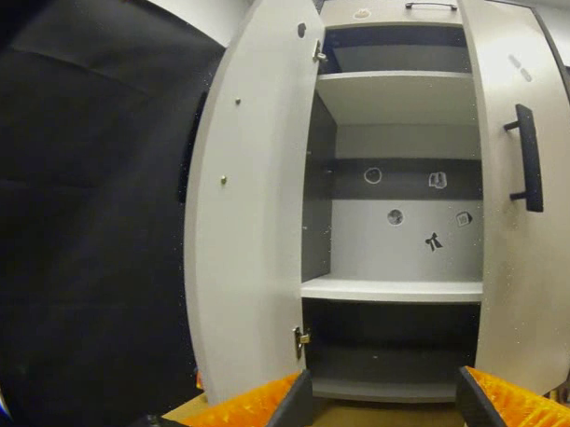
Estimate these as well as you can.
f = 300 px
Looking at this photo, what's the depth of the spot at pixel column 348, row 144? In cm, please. The camera is 72.7 cm from the spot at pixel column 348, row 144.
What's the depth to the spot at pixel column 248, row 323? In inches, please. It's about 12.0 in away.
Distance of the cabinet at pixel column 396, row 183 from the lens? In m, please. 0.669 m, roughly.
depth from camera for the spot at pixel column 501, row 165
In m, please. The spot at pixel column 501, row 165 sits about 0.232 m away.
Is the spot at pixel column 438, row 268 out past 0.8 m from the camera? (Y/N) N
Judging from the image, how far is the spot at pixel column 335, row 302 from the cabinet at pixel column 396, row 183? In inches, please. Around 14.0 in.
